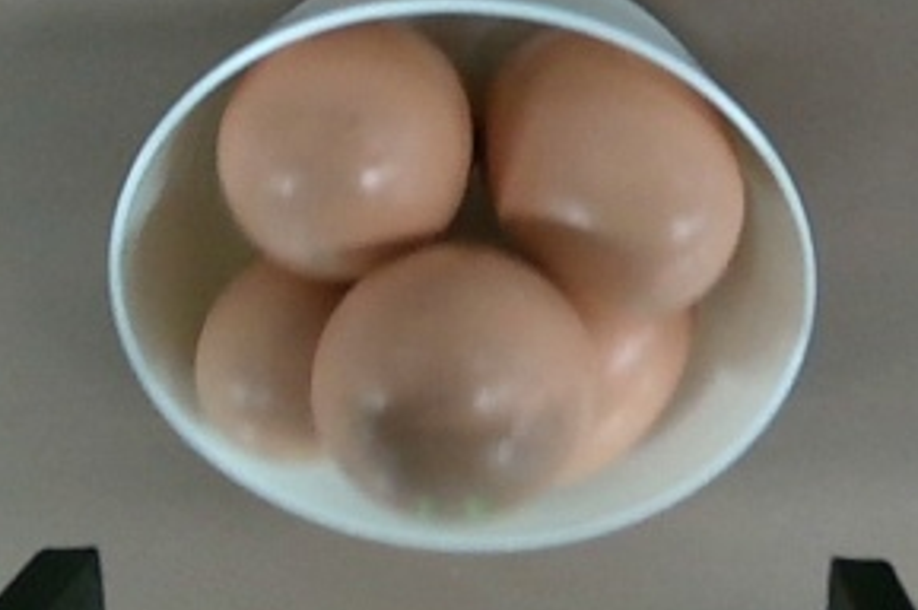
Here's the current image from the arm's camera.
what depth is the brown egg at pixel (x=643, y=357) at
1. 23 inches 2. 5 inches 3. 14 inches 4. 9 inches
4
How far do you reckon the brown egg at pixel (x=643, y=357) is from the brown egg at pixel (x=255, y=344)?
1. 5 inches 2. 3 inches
2
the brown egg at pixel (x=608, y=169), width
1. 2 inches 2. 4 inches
1
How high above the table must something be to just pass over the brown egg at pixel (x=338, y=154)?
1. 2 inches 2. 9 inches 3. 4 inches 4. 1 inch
1
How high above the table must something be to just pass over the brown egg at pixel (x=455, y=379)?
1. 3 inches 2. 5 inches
1
